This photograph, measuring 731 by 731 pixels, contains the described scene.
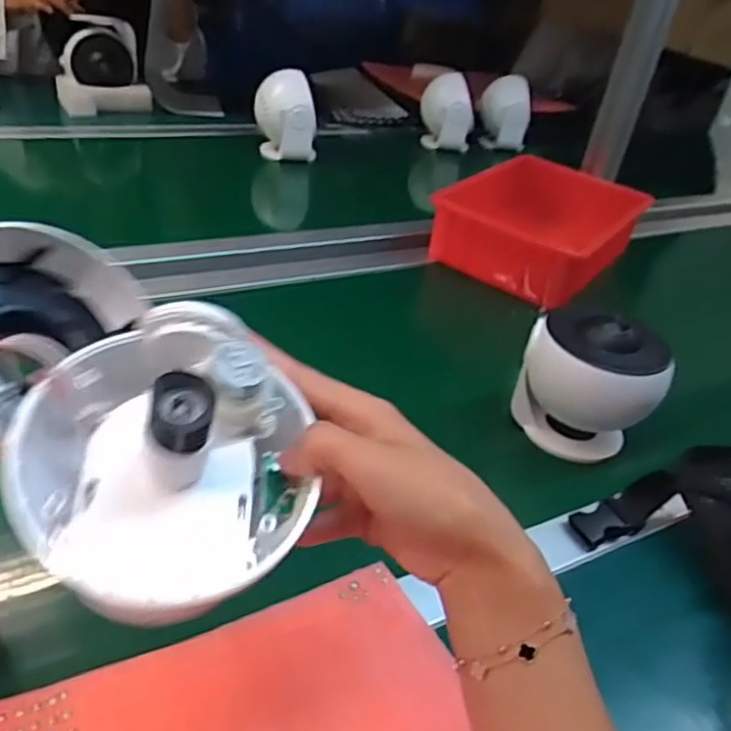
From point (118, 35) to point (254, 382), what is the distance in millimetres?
1174

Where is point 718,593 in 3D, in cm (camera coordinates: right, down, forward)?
(24.7, 15.9, 46.5)

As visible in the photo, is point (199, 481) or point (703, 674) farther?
point (703, 674)

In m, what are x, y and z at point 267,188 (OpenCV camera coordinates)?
(-0.173, -0.310, 1.169)

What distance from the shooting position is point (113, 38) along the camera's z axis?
47.07 inches

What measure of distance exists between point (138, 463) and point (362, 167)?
1.276 meters

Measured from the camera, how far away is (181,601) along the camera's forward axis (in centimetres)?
23.7

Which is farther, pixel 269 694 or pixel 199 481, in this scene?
pixel 269 694

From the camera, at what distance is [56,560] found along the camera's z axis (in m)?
0.232

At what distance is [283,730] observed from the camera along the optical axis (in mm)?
348

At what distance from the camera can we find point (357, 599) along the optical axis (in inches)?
16.60

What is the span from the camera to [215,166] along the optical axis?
3.960ft

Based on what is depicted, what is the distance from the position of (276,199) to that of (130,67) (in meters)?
0.374

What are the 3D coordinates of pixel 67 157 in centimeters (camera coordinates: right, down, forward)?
(-61.4, -42.9, 137.1)

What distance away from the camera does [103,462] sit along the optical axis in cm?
26.2

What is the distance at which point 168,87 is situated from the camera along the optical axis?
1.321 m

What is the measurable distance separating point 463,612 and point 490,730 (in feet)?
0.160

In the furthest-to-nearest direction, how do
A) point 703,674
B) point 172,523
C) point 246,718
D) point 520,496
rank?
point 520,496 → point 703,674 → point 246,718 → point 172,523

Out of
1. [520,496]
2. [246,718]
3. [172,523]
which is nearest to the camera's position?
[172,523]

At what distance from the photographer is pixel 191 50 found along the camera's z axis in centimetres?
135.9

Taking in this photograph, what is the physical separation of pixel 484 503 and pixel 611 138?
0.909 metres

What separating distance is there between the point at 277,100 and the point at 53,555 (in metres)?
0.970

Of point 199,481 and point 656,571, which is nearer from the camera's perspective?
point 199,481
